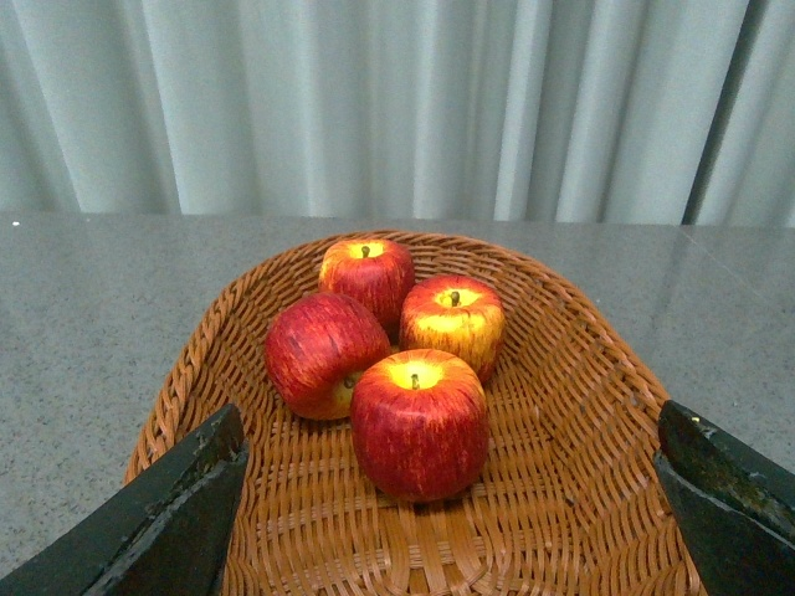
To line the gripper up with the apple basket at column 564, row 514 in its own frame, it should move 0.073 m to the right and 0.140 m down.
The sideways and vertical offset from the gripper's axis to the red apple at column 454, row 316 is 0.024 m to the right and 0.079 m down.
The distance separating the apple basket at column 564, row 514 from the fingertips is 0.177 m.
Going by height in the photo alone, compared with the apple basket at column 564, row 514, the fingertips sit higher.
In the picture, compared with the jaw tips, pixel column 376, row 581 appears lower.
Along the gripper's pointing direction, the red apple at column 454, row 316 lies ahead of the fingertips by 0.168 m.
